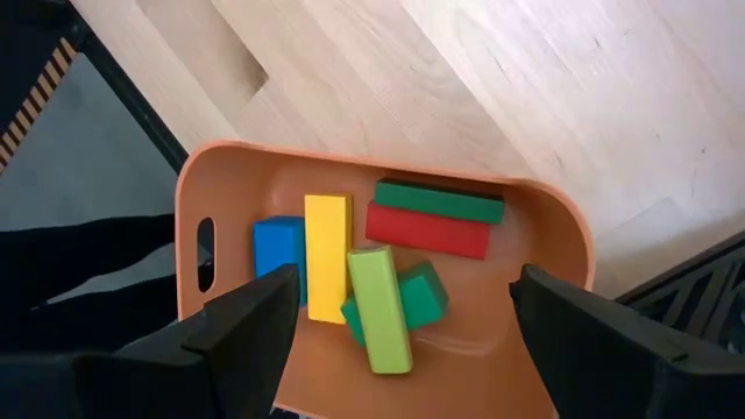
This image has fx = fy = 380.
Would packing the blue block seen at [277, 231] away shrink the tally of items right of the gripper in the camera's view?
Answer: no
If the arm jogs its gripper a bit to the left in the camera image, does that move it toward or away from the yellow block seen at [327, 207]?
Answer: toward
